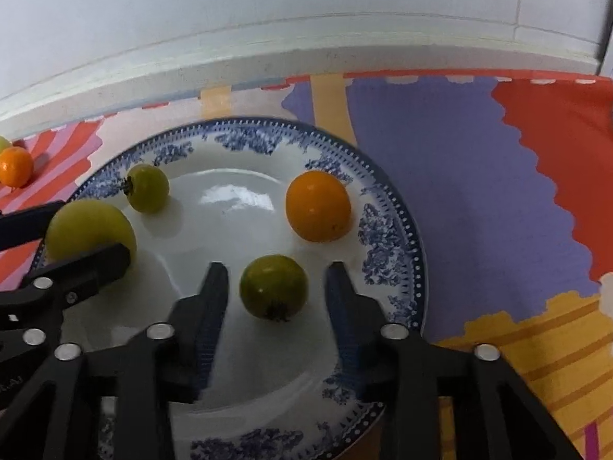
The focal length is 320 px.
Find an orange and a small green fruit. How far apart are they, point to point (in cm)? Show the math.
Orange: pixel (316, 196), depth ≈ 14.3 cm
Small green fruit: pixel (146, 186), depth ≈ 17.0 cm
Offset in the image plane ≈ 9.2 cm
Depth offset = 17.0 - 14.3 = 2.7 cm
Straight-line distance = √(offset in the image plane² + depth offset²) = √(9.2² + 2.7²) = 9.6 cm
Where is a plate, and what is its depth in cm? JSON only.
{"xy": [273, 414], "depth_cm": 9.8}
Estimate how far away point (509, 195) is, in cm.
15.5
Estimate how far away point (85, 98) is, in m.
0.249
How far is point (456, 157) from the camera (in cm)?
18.1
